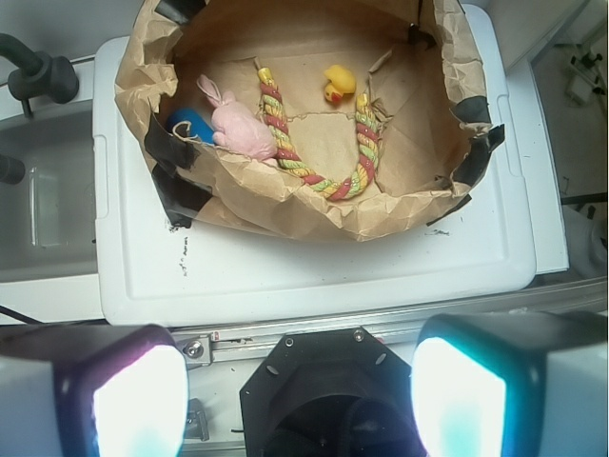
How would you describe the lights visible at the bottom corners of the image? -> They are so bright that they appear overexposed, with white centres and coloured glows around them.
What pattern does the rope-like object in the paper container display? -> It displays a twisted pattern of spiralling strands in red, yellow and green.
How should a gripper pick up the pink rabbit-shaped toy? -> It should close gently around the middle of the body and lift slowly, so that the toy is neither squashed nor dropped.
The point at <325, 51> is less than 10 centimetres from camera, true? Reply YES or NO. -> NO
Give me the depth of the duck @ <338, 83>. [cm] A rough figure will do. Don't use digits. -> twenty-eight centimetres
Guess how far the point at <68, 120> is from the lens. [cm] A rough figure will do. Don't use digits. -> thirty-four centimetres
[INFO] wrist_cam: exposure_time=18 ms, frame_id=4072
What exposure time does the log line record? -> The log line records an exposure time of 18 ms.
